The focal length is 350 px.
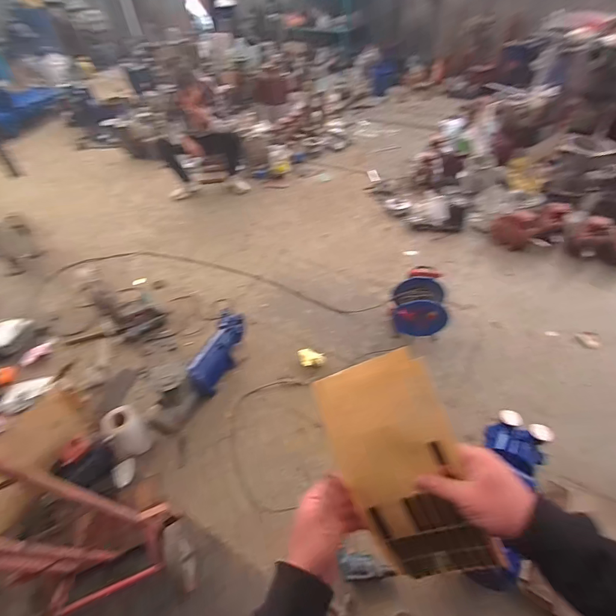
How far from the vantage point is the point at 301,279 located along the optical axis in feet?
7.676

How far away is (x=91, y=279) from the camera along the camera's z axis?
83.37 inches

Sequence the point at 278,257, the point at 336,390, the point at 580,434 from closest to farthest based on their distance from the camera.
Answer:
the point at 336,390, the point at 580,434, the point at 278,257

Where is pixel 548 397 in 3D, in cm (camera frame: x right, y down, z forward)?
(122.9, 45.7, 178.0)

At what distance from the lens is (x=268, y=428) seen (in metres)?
1.631

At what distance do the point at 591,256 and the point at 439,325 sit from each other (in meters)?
1.278

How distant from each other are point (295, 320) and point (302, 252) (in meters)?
0.781

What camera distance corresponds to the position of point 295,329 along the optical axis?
2.093 meters

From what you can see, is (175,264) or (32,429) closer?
(32,429)

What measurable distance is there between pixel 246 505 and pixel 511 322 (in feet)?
5.601

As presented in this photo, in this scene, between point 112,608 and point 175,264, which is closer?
point 112,608

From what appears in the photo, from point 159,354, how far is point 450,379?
1.614 meters

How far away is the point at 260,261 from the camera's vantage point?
2690 mm

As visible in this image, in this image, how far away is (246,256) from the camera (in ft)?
8.813

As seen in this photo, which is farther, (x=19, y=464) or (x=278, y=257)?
(x=278, y=257)

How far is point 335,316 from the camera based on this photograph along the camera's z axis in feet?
7.348

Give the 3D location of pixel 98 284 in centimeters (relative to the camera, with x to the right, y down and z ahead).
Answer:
(-125.3, -13.9, 208.7)

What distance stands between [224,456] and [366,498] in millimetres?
1221

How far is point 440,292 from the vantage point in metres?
1.880

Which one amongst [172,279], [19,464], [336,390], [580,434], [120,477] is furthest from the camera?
[172,279]

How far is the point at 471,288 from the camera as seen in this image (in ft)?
6.877

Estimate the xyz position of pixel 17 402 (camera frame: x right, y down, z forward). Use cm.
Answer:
(-111.8, 36.2, 133.8)

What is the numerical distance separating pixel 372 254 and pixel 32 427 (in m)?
2.130
